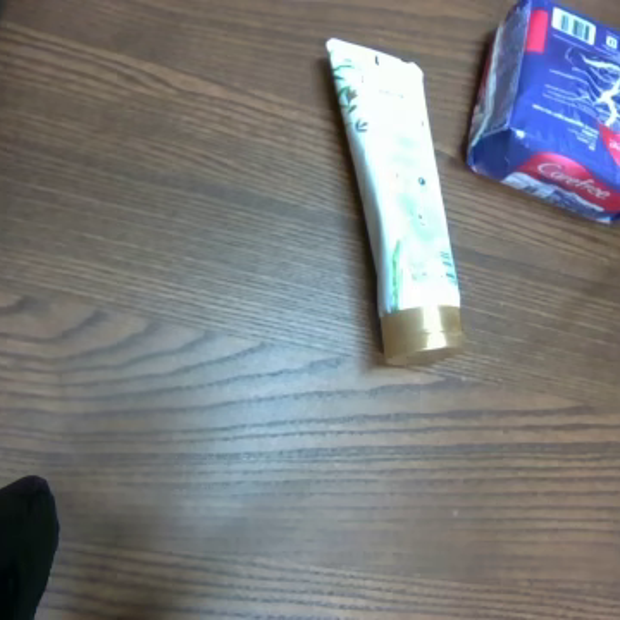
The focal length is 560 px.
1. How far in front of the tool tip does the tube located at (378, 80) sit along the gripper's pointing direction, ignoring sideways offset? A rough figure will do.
32 cm
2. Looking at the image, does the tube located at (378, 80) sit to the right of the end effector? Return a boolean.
true
